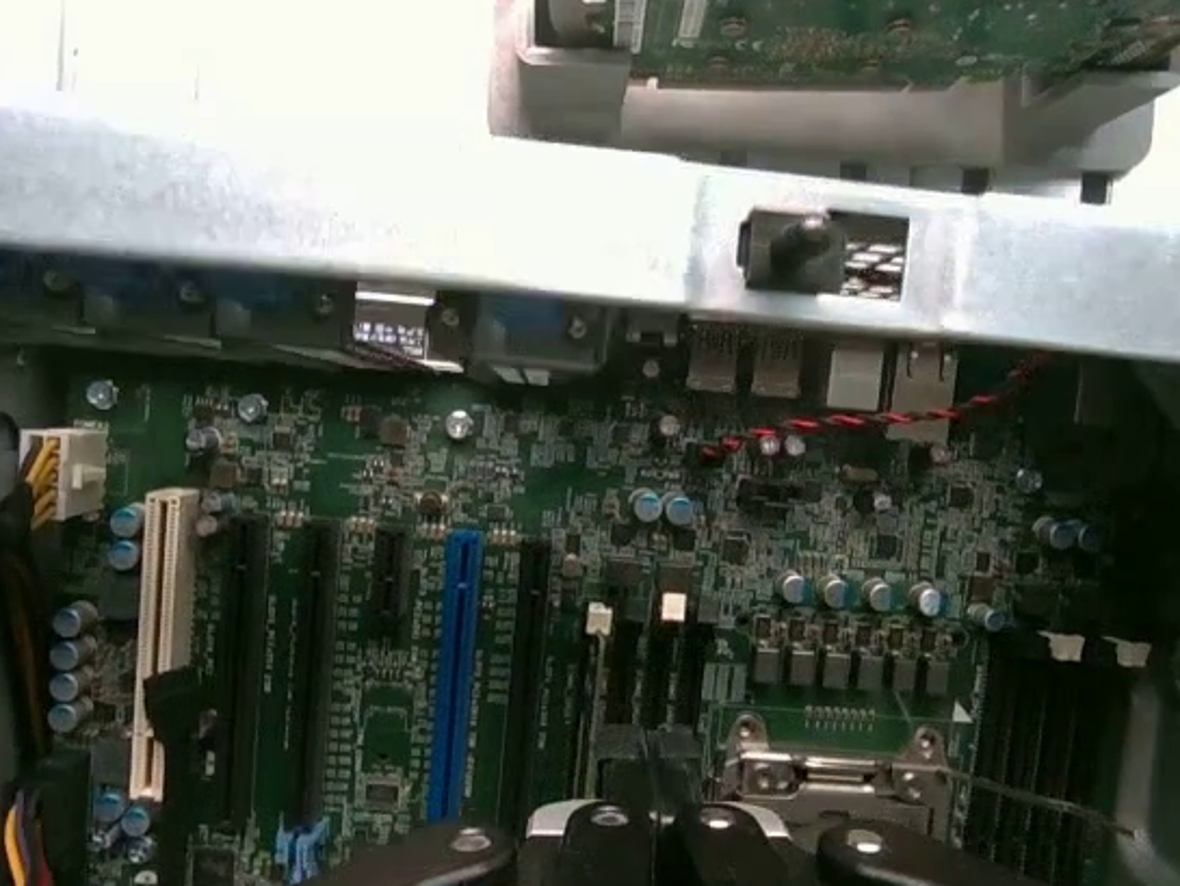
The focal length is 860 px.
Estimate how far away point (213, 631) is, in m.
0.246
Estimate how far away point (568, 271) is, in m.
0.096
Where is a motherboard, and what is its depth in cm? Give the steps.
Pixel: (455, 577)
Edge pixels: (50, 659), (1076, 655)
Size in pixels = √((1076 - 50)² + (659 - 655)²) = 1026 px
Physical size ≈ 28.9 cm
Depth = focal length · physical size / size in pixels = 860 · 28.9 / 1026 = 24.2 cm
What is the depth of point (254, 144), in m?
0.092
